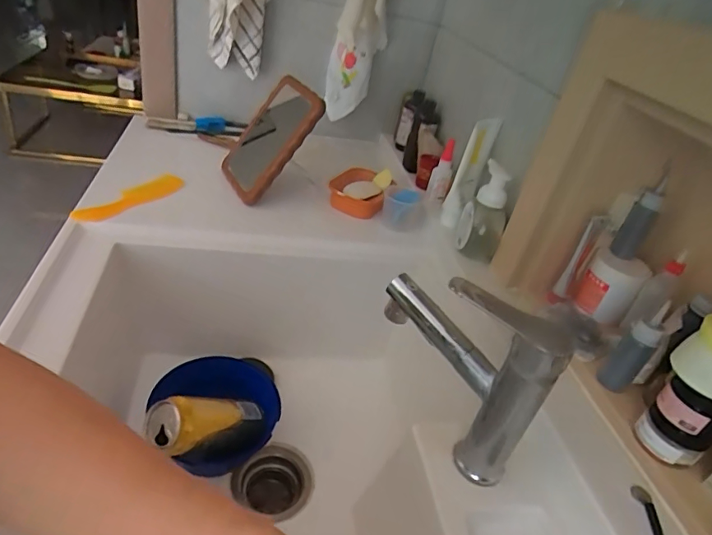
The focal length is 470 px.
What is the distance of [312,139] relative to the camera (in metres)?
1.163

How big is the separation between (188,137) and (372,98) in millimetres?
432

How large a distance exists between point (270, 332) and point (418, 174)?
0.422m

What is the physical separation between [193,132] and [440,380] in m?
0.741

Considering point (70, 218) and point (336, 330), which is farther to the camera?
point (336, 330)

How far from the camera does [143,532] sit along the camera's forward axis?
26.3 cm

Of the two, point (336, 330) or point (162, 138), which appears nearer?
point (336, 330)

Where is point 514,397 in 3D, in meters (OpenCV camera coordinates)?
(0.138, 0.113, 0.412)

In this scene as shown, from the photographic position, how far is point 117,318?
74.1cm

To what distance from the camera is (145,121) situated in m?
1.019

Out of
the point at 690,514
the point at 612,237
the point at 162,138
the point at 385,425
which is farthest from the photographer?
the point at 162,138

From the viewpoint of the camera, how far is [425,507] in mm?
709

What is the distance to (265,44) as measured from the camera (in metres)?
1.091

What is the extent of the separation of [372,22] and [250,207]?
0.497m

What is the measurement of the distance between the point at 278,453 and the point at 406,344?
0.260 metres

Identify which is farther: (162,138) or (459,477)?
(162,138)

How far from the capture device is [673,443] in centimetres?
44.3

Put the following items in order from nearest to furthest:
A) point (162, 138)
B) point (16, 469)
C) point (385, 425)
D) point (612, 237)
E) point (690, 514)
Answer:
1. point (16, 469)
2. point (690, 514)
3. point (612, 237)
4. point (385, 425)
5. point (162, 138)

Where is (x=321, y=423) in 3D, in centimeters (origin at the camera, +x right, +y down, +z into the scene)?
(-5.8, 25.9, 78.8)

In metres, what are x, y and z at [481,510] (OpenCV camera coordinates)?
(0.121, 0.234, 0.456)

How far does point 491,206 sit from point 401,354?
0.283m

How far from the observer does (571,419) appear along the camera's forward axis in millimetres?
523

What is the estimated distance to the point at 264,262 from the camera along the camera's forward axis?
29.25 inches
